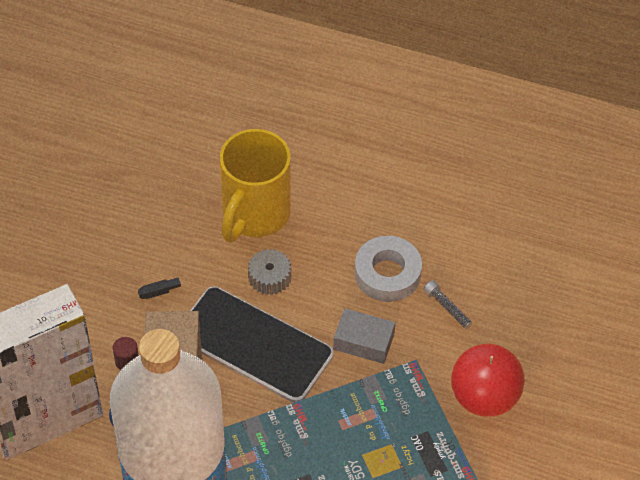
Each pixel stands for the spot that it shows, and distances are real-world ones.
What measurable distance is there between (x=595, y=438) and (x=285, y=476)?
29.1 centimetres

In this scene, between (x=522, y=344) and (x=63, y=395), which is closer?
(x=63, y=395)

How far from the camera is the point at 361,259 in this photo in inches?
69.44

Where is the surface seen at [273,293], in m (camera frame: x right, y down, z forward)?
(-0.045, 0.052, 1.763)

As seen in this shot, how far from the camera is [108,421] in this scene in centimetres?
168.2

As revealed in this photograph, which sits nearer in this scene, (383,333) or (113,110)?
(383,333)

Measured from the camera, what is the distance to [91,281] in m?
1.769

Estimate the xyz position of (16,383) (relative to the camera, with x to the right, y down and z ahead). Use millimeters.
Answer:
(-262, 124, 1565)

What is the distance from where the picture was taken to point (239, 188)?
173.8 cm

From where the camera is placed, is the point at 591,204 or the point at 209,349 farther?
the point at 591,204

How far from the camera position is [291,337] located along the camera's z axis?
172.6 centimetres

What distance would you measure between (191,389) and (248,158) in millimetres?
449

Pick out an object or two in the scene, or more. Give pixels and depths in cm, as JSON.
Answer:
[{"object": "block", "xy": [364, 336], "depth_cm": 171.0}, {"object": "bolt", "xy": [446, 303], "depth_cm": 174.6}]

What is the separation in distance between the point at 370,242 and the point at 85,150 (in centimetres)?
31.6

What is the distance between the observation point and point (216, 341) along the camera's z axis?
172.2 cm

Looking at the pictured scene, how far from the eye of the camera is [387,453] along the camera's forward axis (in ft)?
5.412

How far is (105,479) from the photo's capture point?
164.8cm

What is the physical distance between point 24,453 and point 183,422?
0.314 meters
